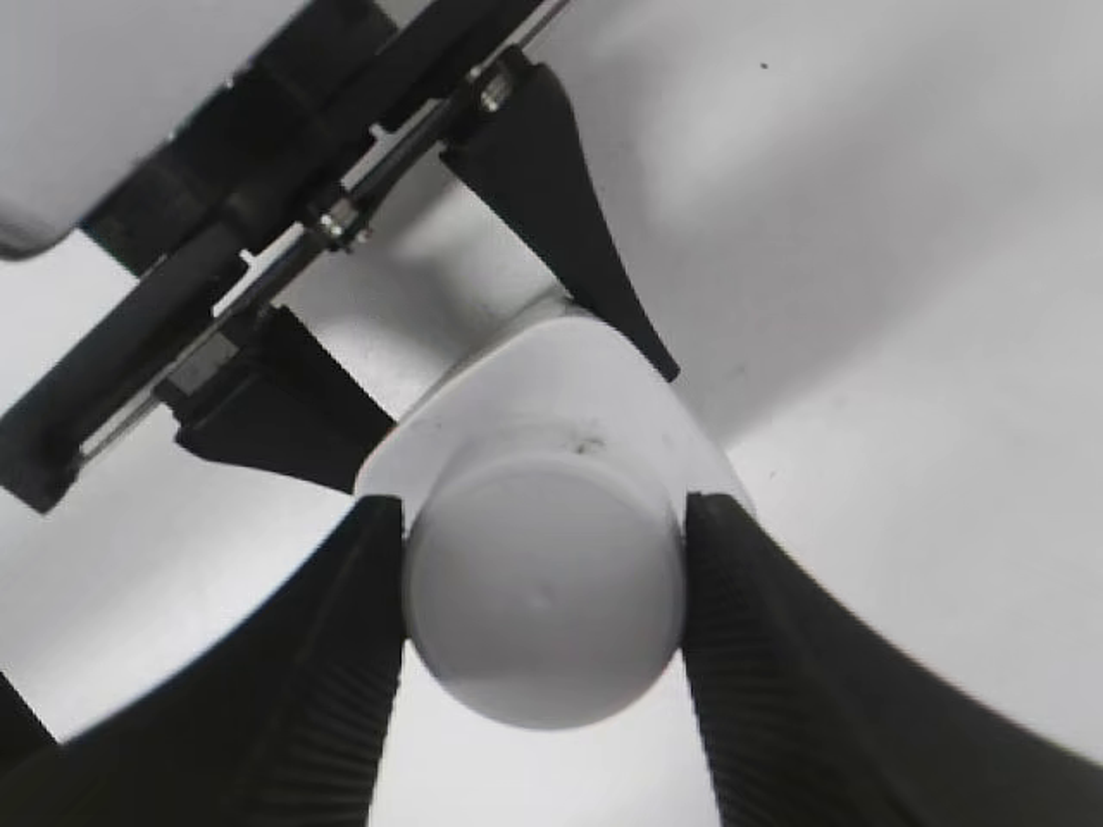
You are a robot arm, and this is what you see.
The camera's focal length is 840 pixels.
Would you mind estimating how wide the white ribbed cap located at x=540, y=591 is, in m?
approximately 0.035 metres
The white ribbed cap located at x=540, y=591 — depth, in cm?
approximately 10.7 centimetres
